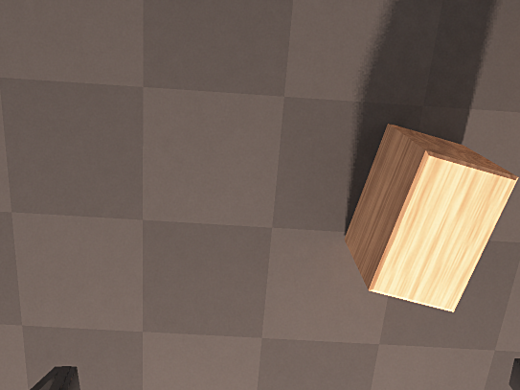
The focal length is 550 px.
Where is the block at x=425, y=217 relative to my fingertips, in my own frame? Answer: right: 5.0 centimeters, up: 1.8 centimeters, forward: 6.0 centimeters
How much further along its pointing direction must the tool tip go to reach the level of the surface at x=400, y=388? Answer: 10.8 centimeters
Determine the axial distance between the fingertips and the surface at x=485, y=221. Answer: 6.0 centimeters
In 3D, how far are the fingertips from the surface at x=337, y=349? Answer: 13.3 centimeters
